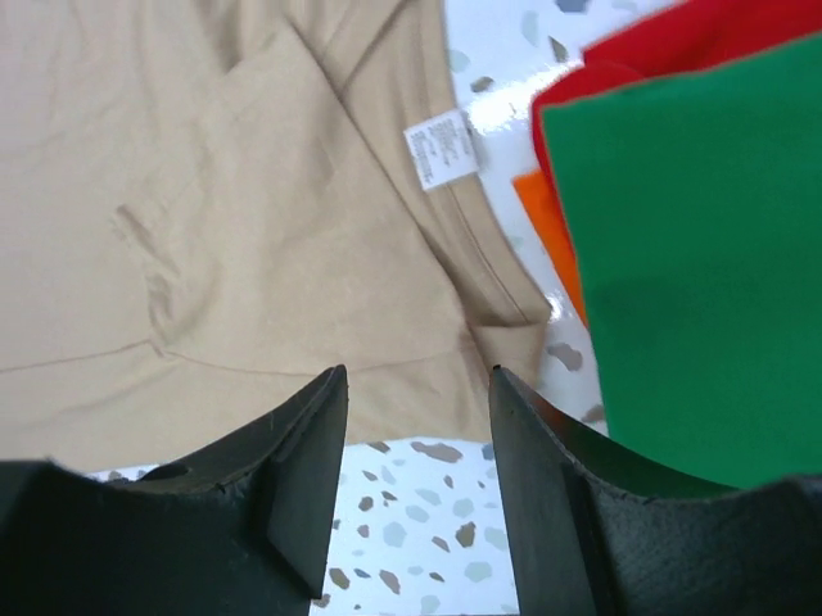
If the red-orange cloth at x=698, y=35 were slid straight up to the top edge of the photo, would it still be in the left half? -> no
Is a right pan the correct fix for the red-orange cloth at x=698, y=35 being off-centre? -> yes
